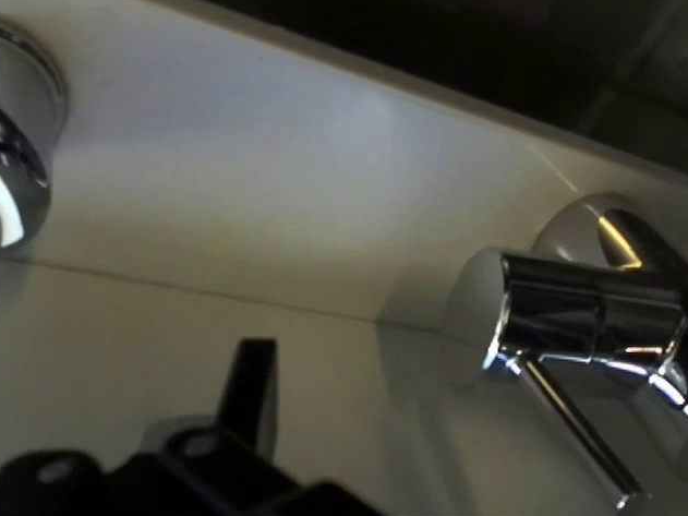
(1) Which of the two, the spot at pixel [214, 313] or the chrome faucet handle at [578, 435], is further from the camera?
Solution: In terms of distance to the camera, between the spot at pixel [214, 313] and the chrome faucet handle at [578, 435] the larger belongs to the spot at pixel [214, 313].
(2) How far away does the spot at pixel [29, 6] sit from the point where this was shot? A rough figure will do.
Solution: The camera's distance to the spot at pixel [29, 6] comes out to 221 mm.
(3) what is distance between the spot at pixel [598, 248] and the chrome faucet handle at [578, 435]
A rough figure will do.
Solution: As the crow flies, the spot at pixel [598, 248] to the chrome faucet handle at [578, 435] is 124 mm.
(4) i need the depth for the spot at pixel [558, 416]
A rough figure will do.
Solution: The distance from the camera to the spot at pixel [558, 416] is 226 mm.
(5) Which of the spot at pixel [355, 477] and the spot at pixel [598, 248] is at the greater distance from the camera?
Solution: Depth comparison of the spot at pixel [355, 477] and the spot at pixel [598, 248]: the farther is the spot at pixel [598, 248].
